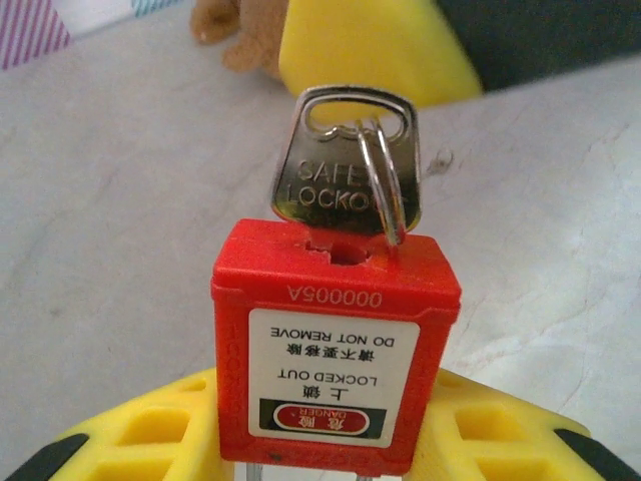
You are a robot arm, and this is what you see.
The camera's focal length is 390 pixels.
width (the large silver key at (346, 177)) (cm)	2.2
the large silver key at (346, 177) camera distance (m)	0.062
